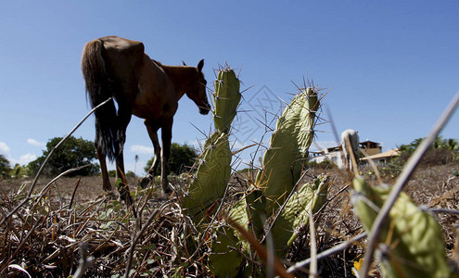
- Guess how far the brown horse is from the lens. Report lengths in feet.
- The estimated depth of the brown horse from the camera is 13.4 feet.
